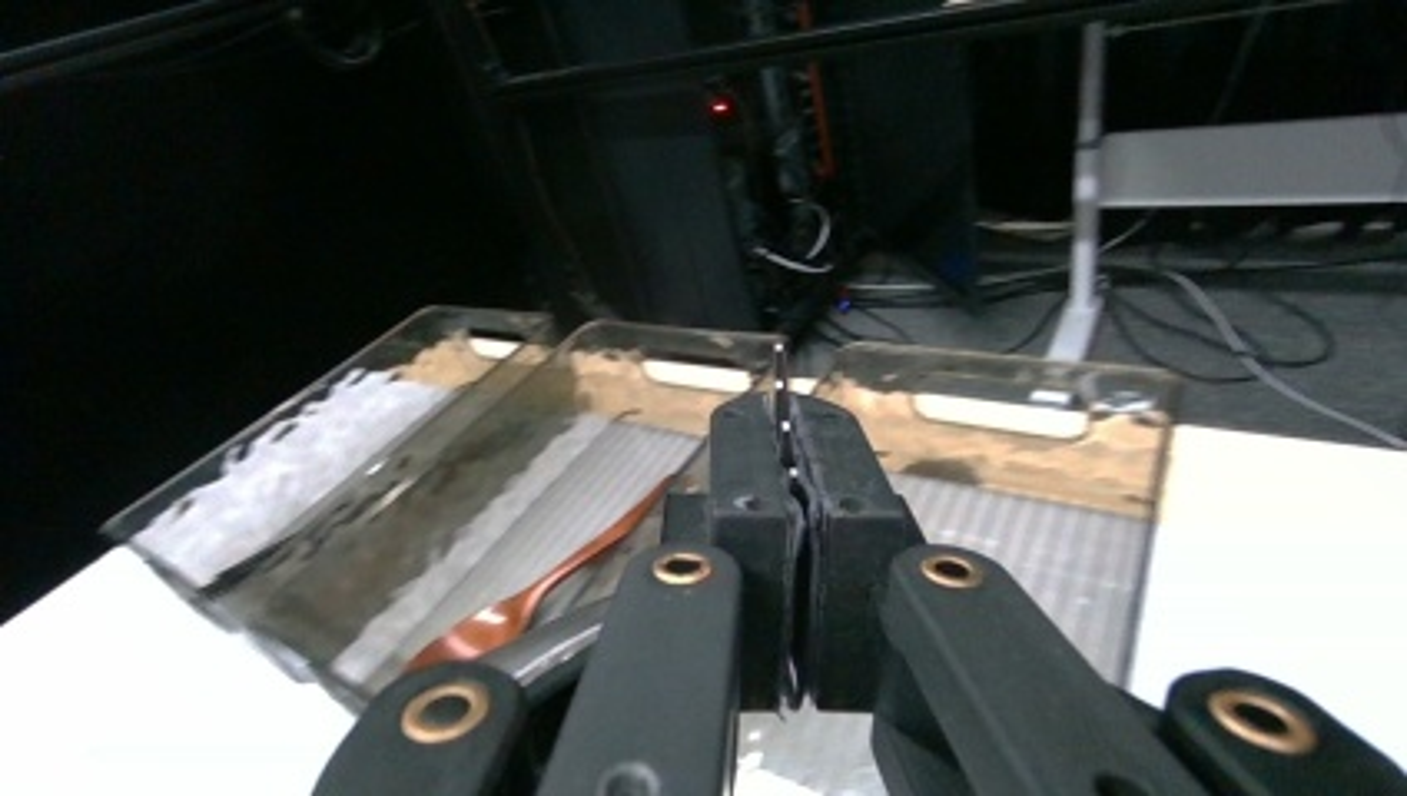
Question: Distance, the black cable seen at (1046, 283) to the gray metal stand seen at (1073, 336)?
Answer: about 0.245 m

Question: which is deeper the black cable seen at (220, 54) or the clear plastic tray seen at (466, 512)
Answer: the black cable

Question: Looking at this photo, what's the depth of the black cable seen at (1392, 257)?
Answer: about 1.469 m

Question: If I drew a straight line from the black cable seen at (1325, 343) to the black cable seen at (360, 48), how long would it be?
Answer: about 1.767 m

